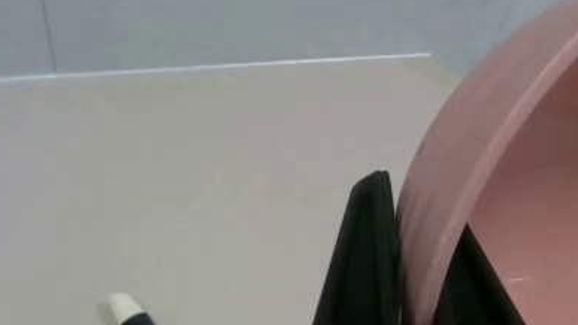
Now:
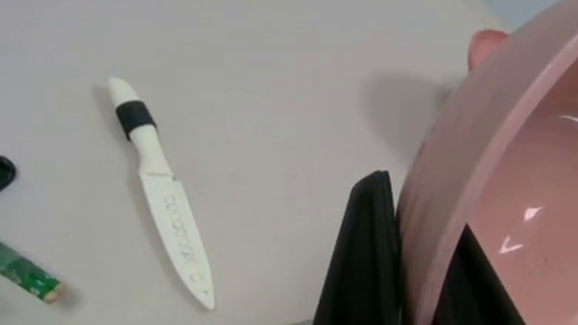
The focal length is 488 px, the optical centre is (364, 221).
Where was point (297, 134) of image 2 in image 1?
[305, 297]
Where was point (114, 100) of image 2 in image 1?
[117, 318]
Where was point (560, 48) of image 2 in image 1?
on the gripper
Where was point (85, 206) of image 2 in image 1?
out of view
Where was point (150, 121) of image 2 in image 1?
out of view
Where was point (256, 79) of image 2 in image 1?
[256, 246]
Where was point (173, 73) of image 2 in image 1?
[175, 265]
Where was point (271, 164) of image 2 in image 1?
out of view
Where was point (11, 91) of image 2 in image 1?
out of view
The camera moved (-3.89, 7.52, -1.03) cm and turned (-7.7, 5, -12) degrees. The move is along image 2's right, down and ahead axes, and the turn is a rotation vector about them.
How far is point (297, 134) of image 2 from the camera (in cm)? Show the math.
Same point in image 1: (305, 297)
Lens distortion: small
With the camera's turn undone = (305, 297) rotated by (7.7, -5, 12) degrees = (254, 213)
Shift in y = 213 - 134 = 79 px
Pixels from centre = 213 - 221 = -8 px
Depth = (focal length * move down - pixels from centre * move ahead) / shift = (488 * 7.52 - (-8) * (-1.03)) / 79 = (3669.76 - 8.24) / 79 = 3661.52 / 79 = 46.3 cm
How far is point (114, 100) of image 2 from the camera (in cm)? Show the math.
Same point in image 1: (117, 318)
Lens distortion: small
With the camera's turn undone = (117, 318) rotated by (7.7, -5, 12) degrees = (55, 195)
Shift in y = 195 - 100 = 95 px
Pixels from centre = 195 - 221 = -26 px
Depth = (focal length * move down - pixels from centre * move ahead) / shift = (488 * 7.52 - (-26) * (-1.03)) / 95 = (3669.76 - 26.78) / 95 = 3642.98 / 95 = 38.3 cm
